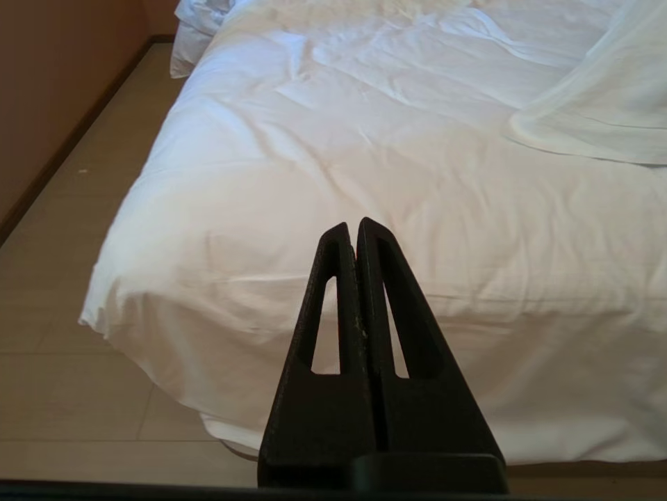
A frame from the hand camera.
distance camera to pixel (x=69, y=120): 163.6 cm
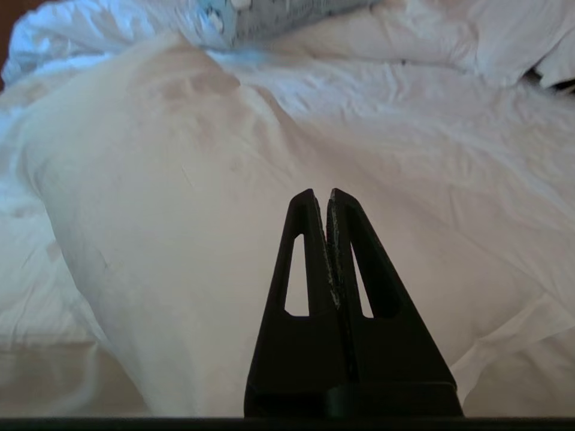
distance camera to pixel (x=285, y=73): 116.7 cm
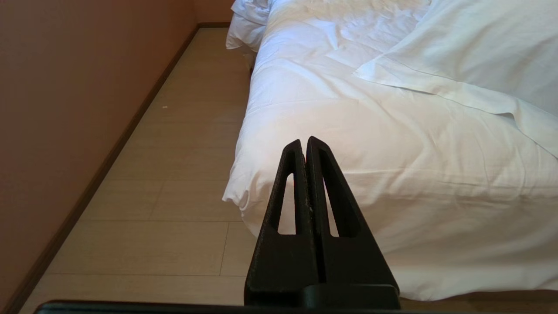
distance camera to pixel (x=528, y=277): 49.3 cm
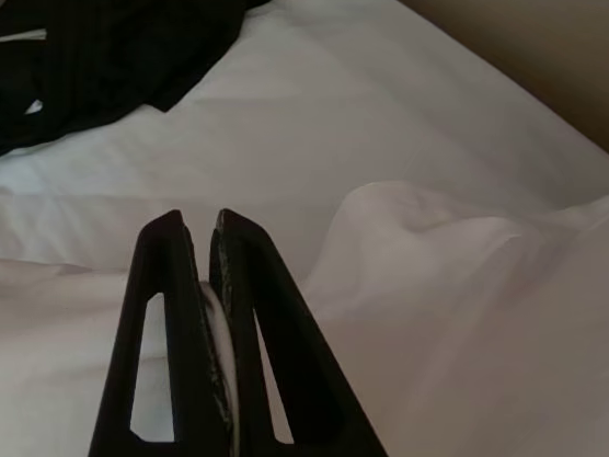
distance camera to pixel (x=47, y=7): 62.0 cm
